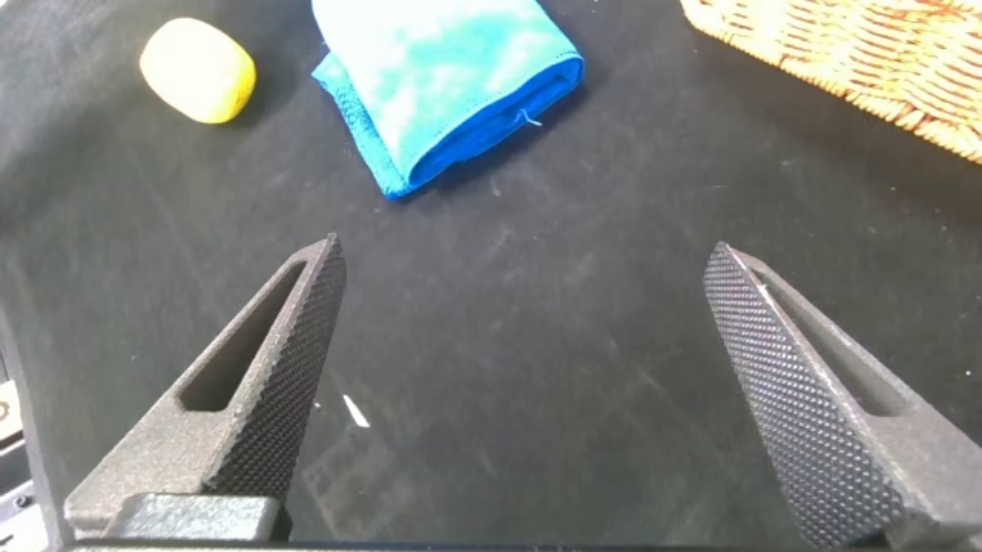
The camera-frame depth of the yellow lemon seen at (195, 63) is 13.0 in.
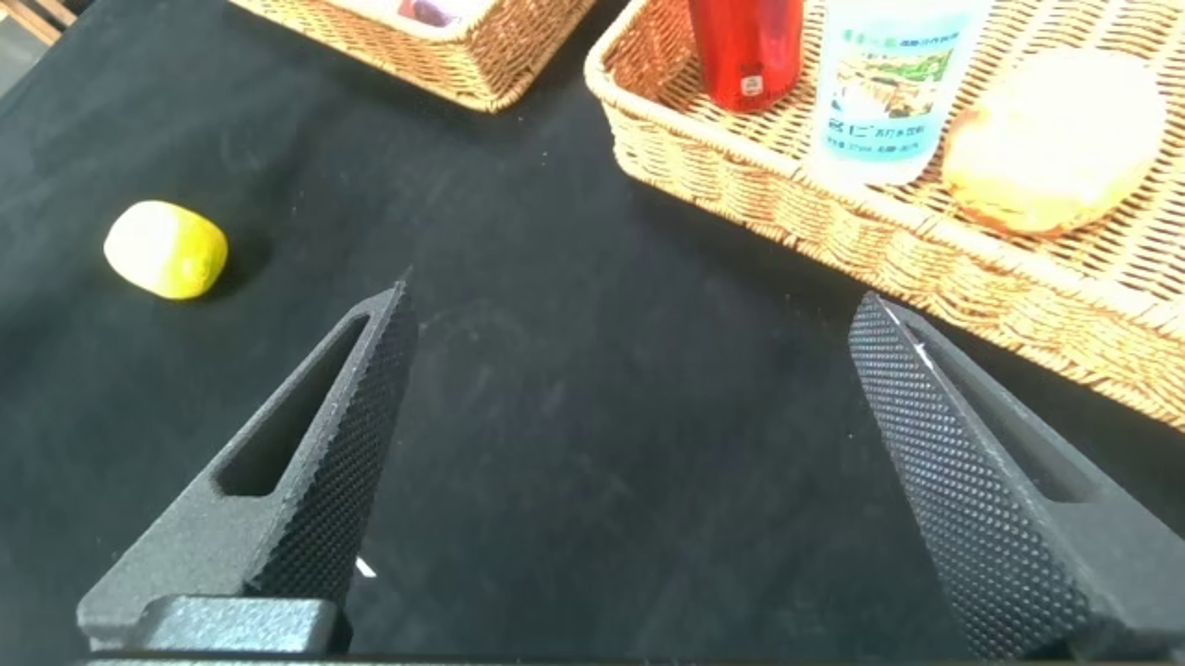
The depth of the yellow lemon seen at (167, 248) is 15.7 in.
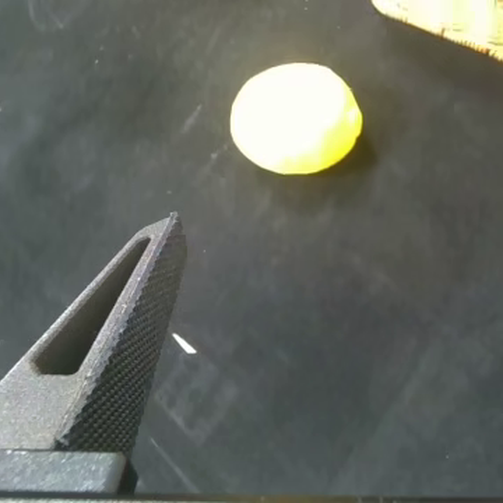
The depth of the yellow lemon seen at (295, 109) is 10.4 in.
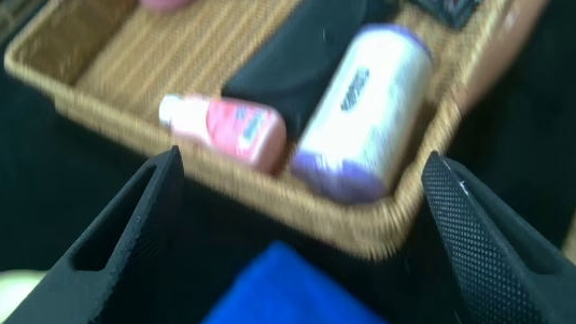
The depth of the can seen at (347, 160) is 8.4 in.
